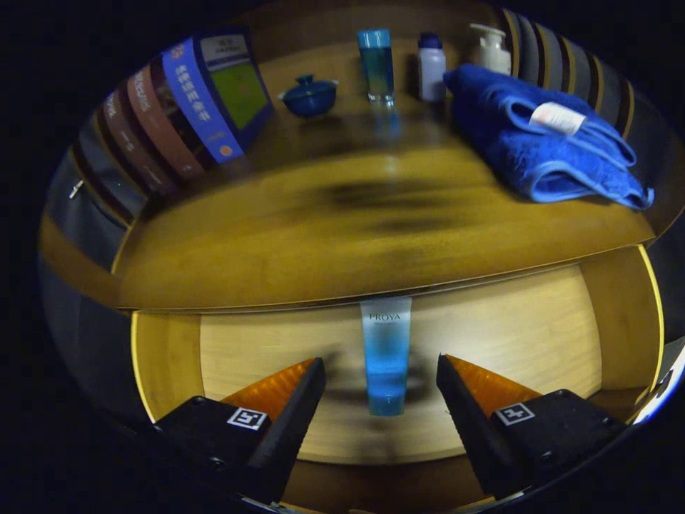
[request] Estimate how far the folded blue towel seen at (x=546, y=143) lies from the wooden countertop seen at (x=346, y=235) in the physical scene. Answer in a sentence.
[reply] That's roughly 13.0 cm.
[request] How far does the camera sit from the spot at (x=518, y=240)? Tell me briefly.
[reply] Somewhere near 9.7 cm.
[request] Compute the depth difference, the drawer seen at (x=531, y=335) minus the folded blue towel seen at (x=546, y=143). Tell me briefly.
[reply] Approximately 5.9 cm.
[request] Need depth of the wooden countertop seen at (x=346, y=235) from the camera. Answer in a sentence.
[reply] It's 12.4 cm away.
